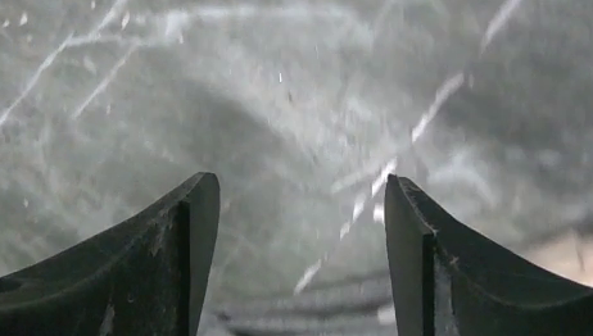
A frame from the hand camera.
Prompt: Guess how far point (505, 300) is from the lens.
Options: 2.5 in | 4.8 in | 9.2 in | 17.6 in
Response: 2.5 in

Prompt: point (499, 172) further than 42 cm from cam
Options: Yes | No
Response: No

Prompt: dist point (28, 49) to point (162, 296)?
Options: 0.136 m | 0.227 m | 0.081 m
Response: 0.227 m

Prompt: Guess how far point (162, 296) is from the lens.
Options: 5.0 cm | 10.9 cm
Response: 10.9 cm

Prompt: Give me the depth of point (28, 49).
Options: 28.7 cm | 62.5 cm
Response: 28.7 cm

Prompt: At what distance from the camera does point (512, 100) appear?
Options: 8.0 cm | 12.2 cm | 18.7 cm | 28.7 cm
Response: 18.7 cm

